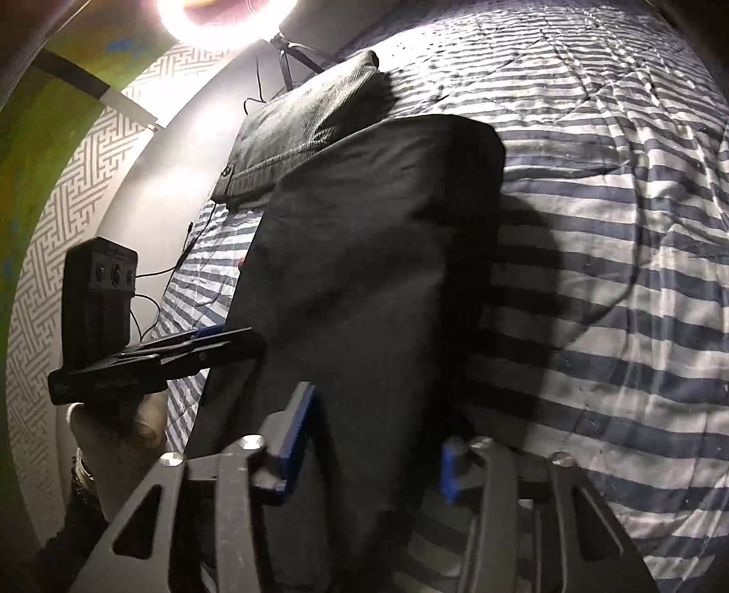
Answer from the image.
Need depth of pixel (x=547, y=440) from the camera. (in cm) Roughly is fine. Don't use digits. Eight centimetres.
what is distance of pixel (x=555, y=108) to the camera
(in cm) Roughly is fine. Don't use digits. Twelve centimetres.
What's the length of the vector from pixel (x=555, y=108) to pixel (x=371, y=319) (cm)? Roughly is fine. Don't use digits. Nineteen centimetres.
Which of the two, pixel (x=513, y=175) or pixel (x=438, y=126), is further from the camera? Pixel (x=513, y=175).
distance camera pixel (x=430, y=160)
(in cm) Roughly is fine. Don't use digits. Ten centimetres.
How distant is pixel (x=438, y=126) from pixel (x=414, y=250) (cm)? Roughly is fine. Don't use digits. Six centimetres.
